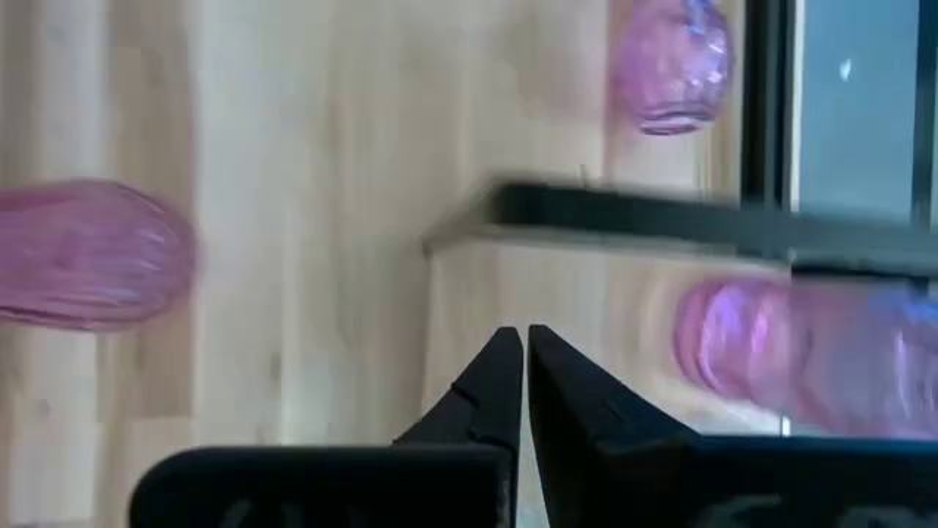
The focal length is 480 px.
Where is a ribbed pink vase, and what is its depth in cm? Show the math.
Pixel: (671, 66)
Opposite edges: (614, 67), (732, 67)
Apparent size = 732 - 614 = 118 px
True size ~ 6.4 cm
Depth = focal length * true size / apparent size = 480 * 6.4 / 118 = 26.0 cm
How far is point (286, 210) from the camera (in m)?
0.250
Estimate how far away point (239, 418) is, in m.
0.247
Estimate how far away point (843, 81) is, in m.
0.306
